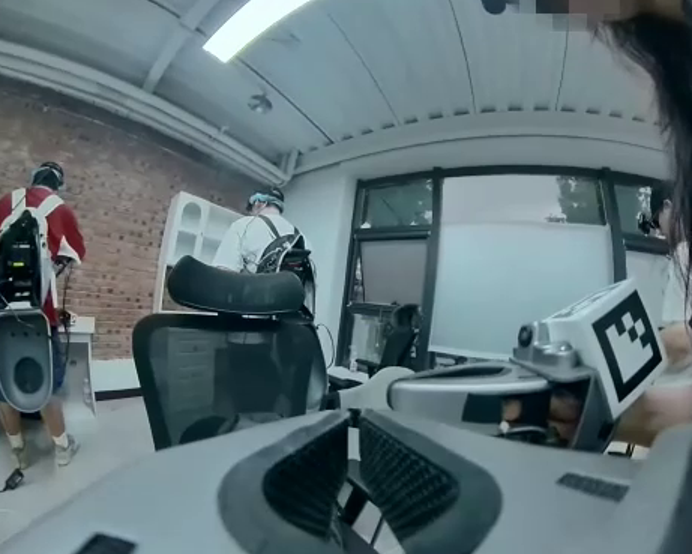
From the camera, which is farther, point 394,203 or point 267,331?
point 394,203

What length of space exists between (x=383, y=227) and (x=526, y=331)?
2.258m

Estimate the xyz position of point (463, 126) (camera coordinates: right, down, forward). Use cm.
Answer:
(101.1, -134.5, 169.5)

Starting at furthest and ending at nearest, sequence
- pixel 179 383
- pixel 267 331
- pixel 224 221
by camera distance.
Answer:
pixel 224 221
pixel 267 331
pixel 179 383

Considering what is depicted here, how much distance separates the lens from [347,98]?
1751 millimetres

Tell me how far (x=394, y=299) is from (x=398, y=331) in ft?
3.189

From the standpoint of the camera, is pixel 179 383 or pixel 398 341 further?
pixel 398 341

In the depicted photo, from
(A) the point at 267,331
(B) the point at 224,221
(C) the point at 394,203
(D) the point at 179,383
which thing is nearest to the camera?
(D) the point at 179,383

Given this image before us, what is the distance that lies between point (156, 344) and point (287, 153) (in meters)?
2.761

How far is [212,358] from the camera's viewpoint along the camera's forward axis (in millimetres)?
551

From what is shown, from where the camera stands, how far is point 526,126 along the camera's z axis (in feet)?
4.662

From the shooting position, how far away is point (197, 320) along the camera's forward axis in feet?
1.832

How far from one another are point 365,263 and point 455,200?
1.122 meters

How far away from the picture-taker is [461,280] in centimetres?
192.2

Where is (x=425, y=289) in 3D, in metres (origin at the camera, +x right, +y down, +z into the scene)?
(0.733, 0.104, 2.017)

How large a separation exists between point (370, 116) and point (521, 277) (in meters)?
2.006

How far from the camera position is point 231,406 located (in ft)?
1.753

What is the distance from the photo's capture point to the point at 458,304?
1.903 meters

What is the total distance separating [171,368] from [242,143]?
2805mm

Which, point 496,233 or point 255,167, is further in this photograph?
point 255,167

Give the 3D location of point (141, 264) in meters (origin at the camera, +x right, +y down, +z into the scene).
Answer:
(-1.809, -0.148, 1.631)

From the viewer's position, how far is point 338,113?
1.948m

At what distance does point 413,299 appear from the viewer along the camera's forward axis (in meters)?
2.129
